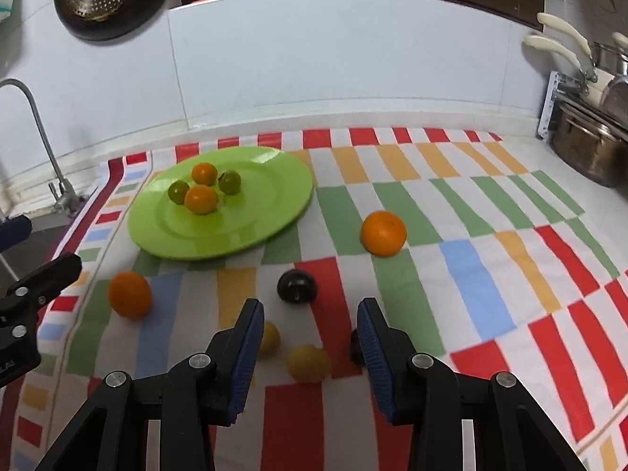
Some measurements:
Is the tap at (65,200) farther from or closer to the camera than the dark fruit at (296,286)? State which. Farther
To reach the tap at (65,200), does the dark fruit at (296,286) need to go left or right, judging by the image? Left
Compared with the tap at (65,200), which side is the green plate at (276,181) on in the image, left or right? Right
Which way, left or right, should the orange fruit at (383,232) be dragged across the image to reach the green plate at (276,181)? Left
Is the orange fruit at (383,232) wider than 1.7 cm in width? True or false? True
